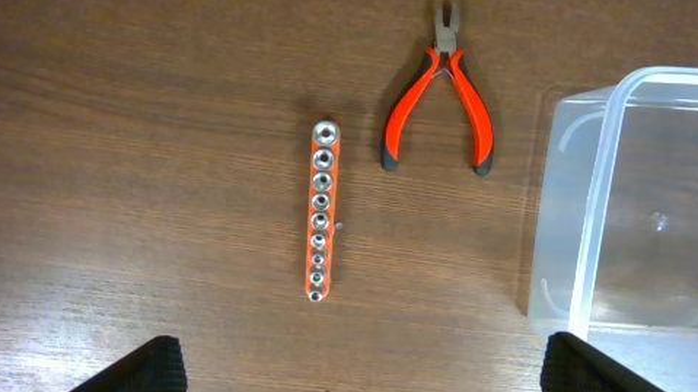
The orange socket strip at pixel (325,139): still ahead of the fingertips after they advance 36cm in the direction they face? Return JSON.
Answer:
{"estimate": false}
Along the gripper's pointing direction, how far is the fingertip plane from the container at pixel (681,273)? Give it in centimeters. Return JSON.
Answer:
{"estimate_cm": 20.5}
How far do the fingertips need to slide left or right to match up with the container? Give it in centimeters. Return JSON. Use signs: + is left.
Answer:
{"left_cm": -22.5}
Identify whether the orange socket strip is left or right of the gripper in the image. Return JSON.
Answer:
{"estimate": "left"}
